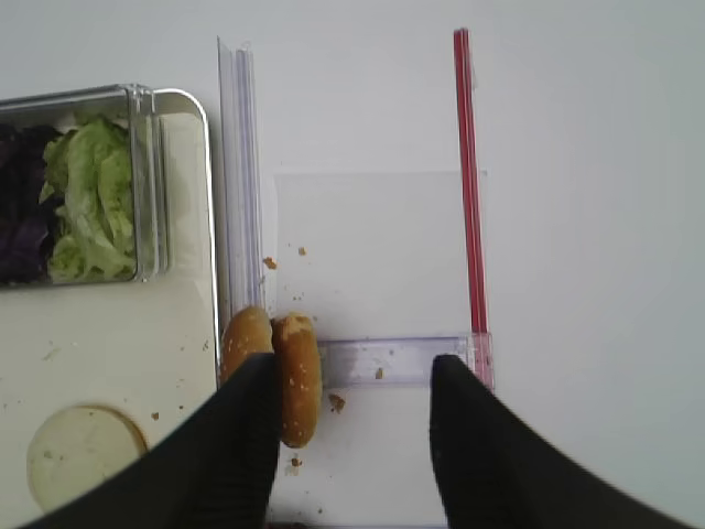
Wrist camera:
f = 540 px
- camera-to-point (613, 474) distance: 367 millimeters.
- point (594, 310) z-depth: 372 millimeters.
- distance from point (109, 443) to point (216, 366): 96 millimeters.
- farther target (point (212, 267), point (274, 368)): Point (212, 267).
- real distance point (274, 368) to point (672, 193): 349 millimeters.
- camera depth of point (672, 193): 368 millimeters.
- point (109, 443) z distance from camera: 402 millimeters.
